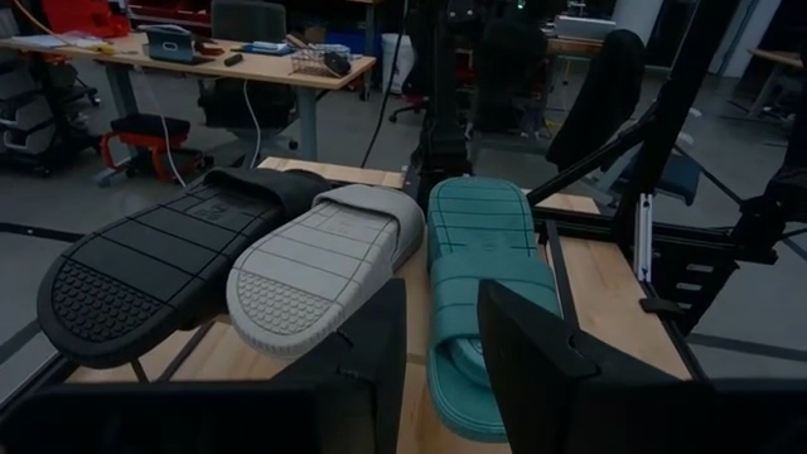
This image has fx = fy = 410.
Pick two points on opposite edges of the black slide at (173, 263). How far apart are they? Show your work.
True size ≈ 26.0 cm
Edge pixels: (44, 332), (326, 184)
Size in the image = sqrt((326 - 44)^2 + (332 - 184)^2) = 318 px
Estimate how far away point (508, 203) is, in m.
0.416
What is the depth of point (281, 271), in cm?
30.4
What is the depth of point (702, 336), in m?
1.916
